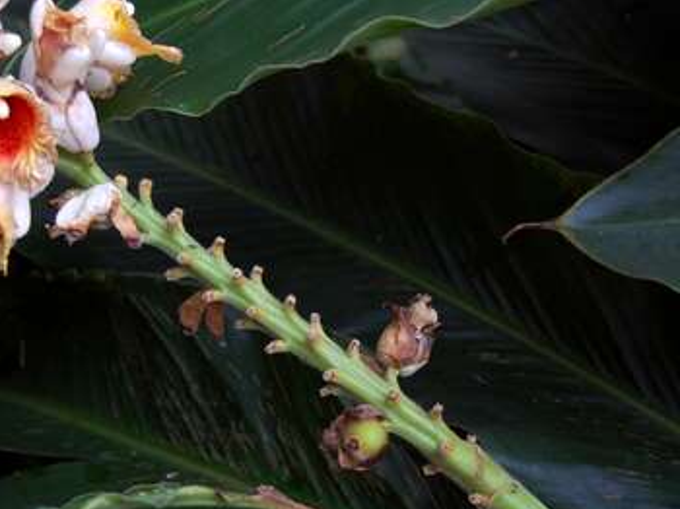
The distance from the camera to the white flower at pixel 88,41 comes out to 513 millimetres.
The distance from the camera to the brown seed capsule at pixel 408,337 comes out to 519 millimetres.
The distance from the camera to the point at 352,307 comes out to 750 millimetres.
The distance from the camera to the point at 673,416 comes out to 736 millimetres.
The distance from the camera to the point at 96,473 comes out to 740 millimetres.
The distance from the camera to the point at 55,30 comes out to 510 millimetres.
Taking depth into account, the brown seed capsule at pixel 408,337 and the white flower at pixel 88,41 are 120 millimetres apart.
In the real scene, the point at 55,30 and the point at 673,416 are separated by 341 millimetres, point to point.
